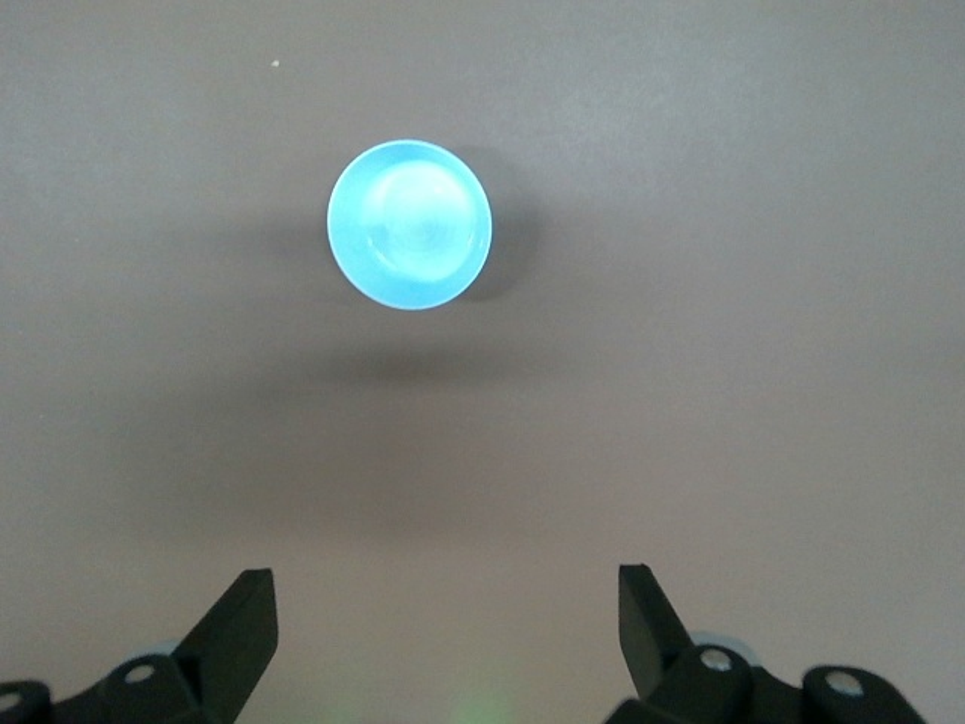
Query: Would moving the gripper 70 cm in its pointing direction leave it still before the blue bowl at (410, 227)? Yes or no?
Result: No
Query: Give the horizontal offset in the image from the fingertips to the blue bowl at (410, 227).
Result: 4.6 cm left
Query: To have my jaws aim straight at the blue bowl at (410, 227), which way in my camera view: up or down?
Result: Up
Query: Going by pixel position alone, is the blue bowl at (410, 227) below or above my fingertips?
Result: Above
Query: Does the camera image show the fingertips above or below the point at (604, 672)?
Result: Above
